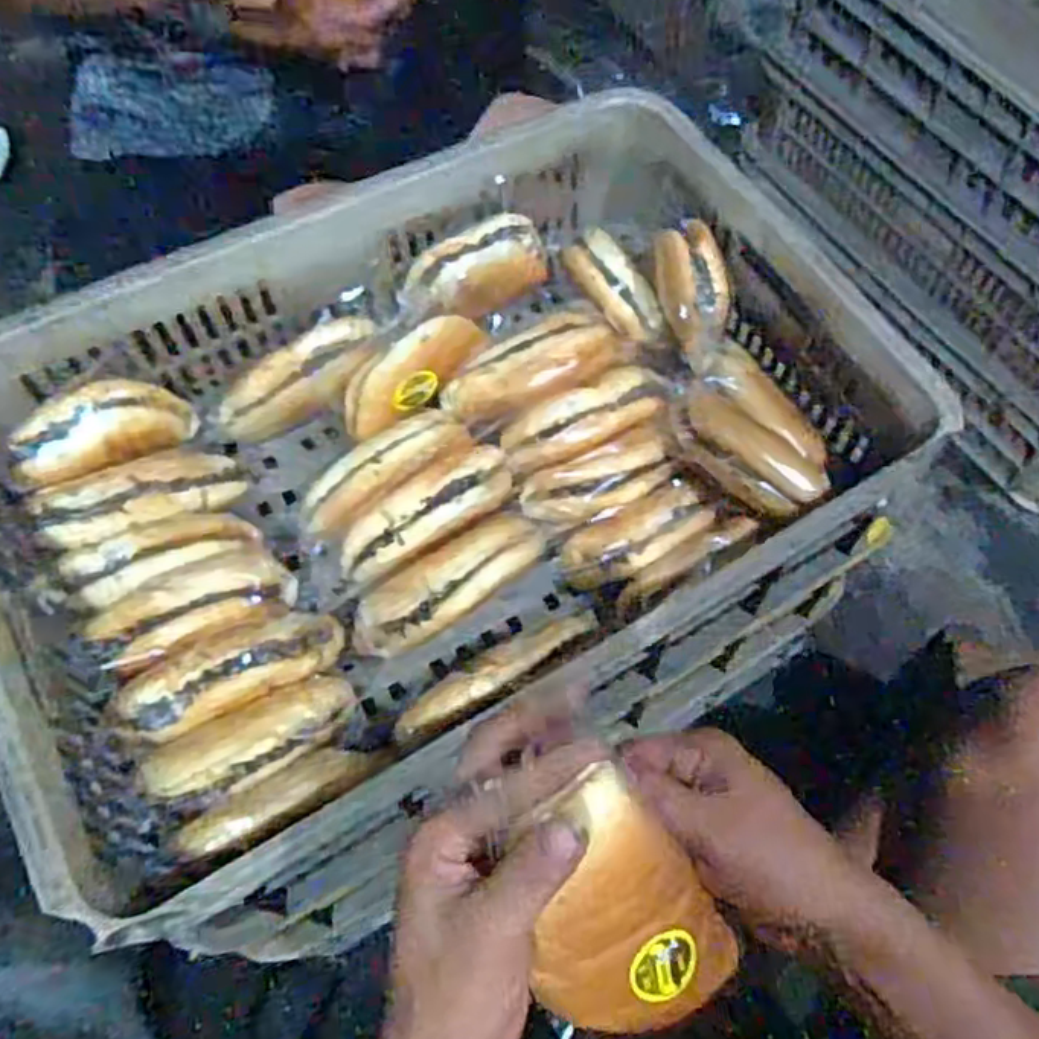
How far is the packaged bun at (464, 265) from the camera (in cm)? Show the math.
Endpoints: (401, 310), (543, 241)
True size ≈ 13.5 cm
Size in pixels = sqrt((543 - 401)^2 + (310 - 241)^2) = 158 px
Focal length ≈ 910 px
Depth = focal length * true size / size in pixels = 910 * 13.5 / 158 = 77.8 cm
